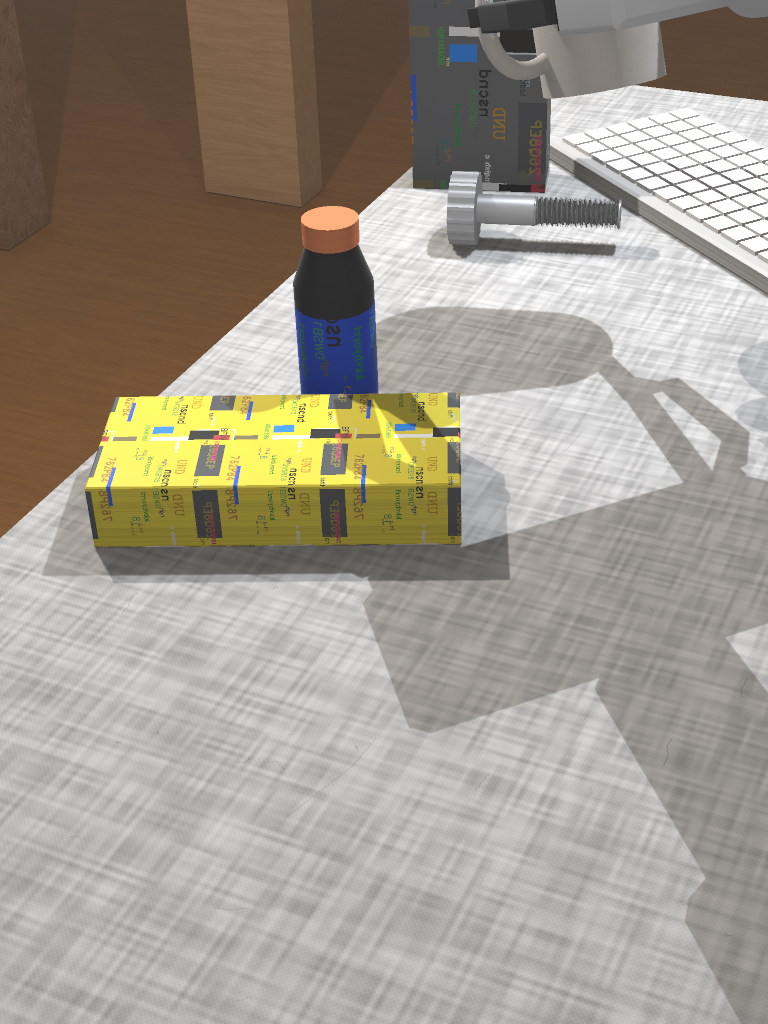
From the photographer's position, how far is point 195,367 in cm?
94.4

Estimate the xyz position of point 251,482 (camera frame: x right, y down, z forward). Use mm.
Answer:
(-64, -14, 774)

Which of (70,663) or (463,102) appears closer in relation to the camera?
(70,663)

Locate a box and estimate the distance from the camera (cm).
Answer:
[278, 471], 78.1 cm

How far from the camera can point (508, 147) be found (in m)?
1.118

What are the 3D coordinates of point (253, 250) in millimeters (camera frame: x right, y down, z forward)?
(-215, -430, 2632)

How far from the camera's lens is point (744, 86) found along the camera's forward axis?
317.4cm

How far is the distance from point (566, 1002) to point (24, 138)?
230.8 centimetres

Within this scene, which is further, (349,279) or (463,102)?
(463,102)

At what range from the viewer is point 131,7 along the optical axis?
3.735m

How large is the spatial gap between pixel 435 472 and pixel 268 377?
0.190 m

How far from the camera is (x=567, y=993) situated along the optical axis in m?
0.564

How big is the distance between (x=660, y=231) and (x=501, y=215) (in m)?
0.113

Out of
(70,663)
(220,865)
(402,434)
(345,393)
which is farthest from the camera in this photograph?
(345,393)

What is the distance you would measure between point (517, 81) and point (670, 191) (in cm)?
12.8

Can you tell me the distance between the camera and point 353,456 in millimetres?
790

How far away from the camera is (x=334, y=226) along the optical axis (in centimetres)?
81.8

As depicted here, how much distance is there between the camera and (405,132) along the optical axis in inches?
119.49
